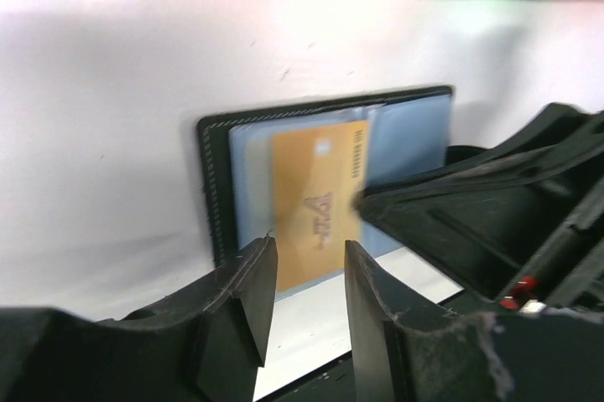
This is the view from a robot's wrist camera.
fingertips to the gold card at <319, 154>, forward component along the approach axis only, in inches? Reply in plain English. Measured along the approach axis, the fingertips are short of the gold card at <319, 154> by 1.9 inches.
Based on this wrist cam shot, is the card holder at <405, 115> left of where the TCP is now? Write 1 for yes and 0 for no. 0
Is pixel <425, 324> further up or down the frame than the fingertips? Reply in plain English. In the frame, pixel <425, 324> appears further down.
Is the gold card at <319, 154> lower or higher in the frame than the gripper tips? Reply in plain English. In the frame, the gold card at <319, 154> appears higher than the gripper tips.
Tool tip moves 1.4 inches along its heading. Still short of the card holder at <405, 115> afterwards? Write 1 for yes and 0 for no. 1
